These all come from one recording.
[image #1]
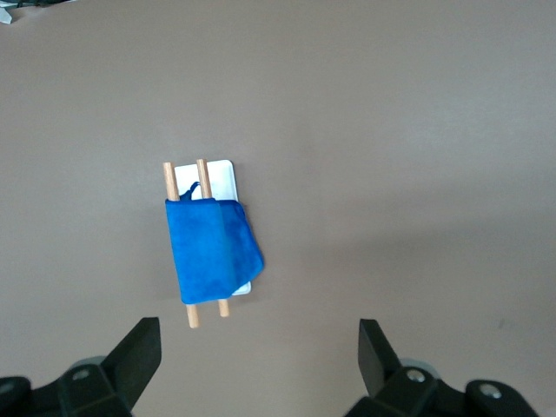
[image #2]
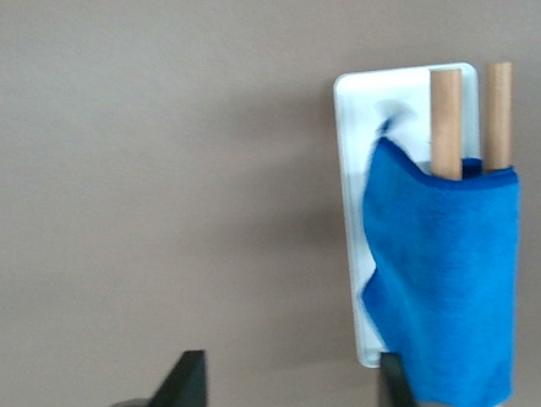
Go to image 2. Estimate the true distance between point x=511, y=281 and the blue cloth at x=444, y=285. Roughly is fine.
About 5 centimeters
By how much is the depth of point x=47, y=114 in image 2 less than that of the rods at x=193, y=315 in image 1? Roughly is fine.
15 centimeters
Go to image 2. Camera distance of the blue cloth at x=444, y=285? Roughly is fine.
About 25 centimeters
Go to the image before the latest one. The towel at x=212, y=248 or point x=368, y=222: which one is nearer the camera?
The towel at x=212, y=248
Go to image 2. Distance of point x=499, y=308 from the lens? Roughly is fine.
About 26 centimeters
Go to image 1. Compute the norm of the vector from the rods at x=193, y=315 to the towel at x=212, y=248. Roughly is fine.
About 11 centimeters
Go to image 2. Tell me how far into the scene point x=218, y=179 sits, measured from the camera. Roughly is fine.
About 37 centimeters
